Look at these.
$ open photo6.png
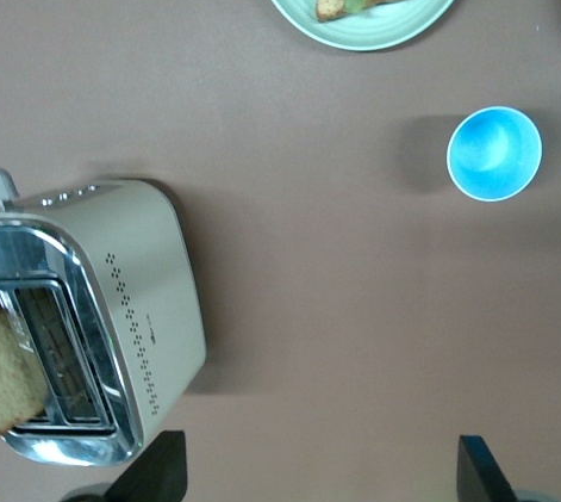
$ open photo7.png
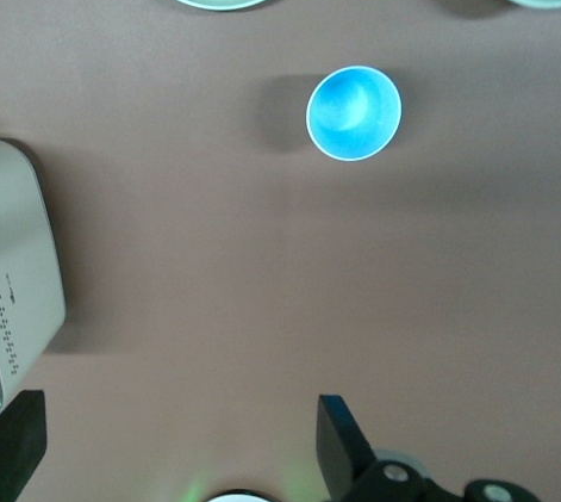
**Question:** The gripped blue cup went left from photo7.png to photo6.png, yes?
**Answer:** No.

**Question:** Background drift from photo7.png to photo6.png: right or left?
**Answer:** Right.

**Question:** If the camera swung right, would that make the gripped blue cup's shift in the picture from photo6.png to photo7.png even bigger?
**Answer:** Yes.

